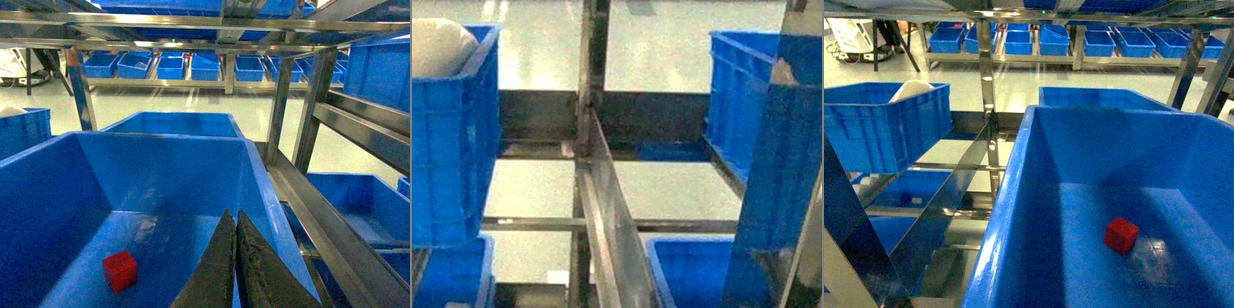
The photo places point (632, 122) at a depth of 0.96 m.
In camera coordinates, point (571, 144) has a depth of 0.93 m.
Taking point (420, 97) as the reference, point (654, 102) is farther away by 0.44 m.
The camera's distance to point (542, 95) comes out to 0.94 m.
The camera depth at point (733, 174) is 0.86 m.
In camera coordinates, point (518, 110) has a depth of 0.94 m.
